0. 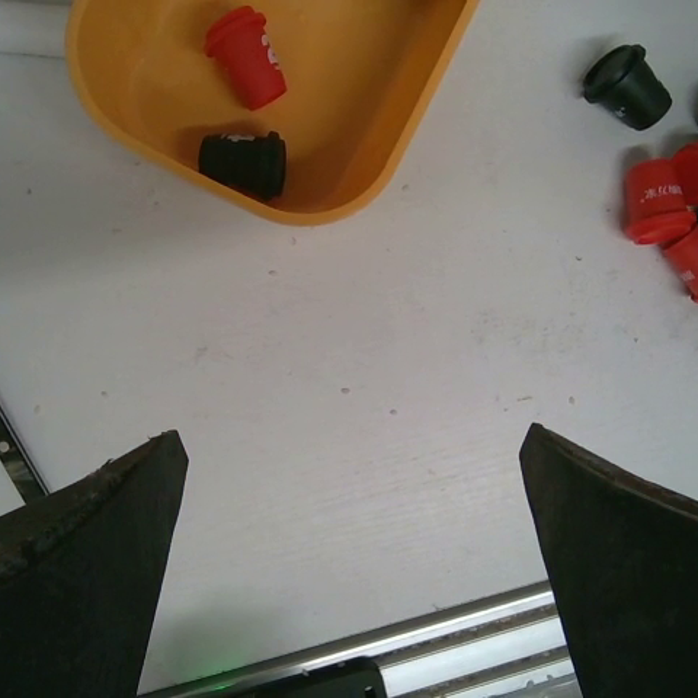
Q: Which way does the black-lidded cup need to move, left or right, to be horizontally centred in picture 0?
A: left
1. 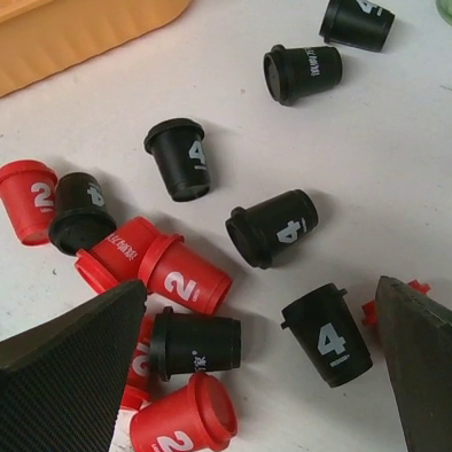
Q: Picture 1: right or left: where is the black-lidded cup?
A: right
